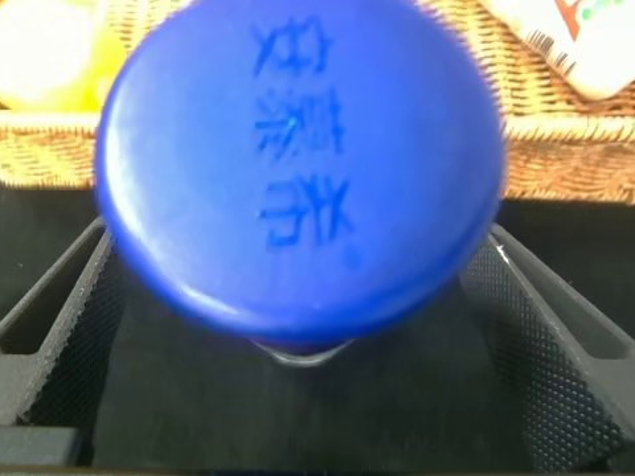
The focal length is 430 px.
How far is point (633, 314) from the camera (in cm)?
18.7
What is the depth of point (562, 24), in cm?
19.9
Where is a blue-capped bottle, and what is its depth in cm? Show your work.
Position in the image: (299, 151)
Edge pixels: (98, 178), (502, 178)
Span in pixels = 502 − 98 = 404 px
Physical span ≈ 6.1 cm
Distance from the camera = focal length × physical span ÷ span in pixels = 430 × 6.1 ÷ 404 = 6.5 cm
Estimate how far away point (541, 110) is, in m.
0.226
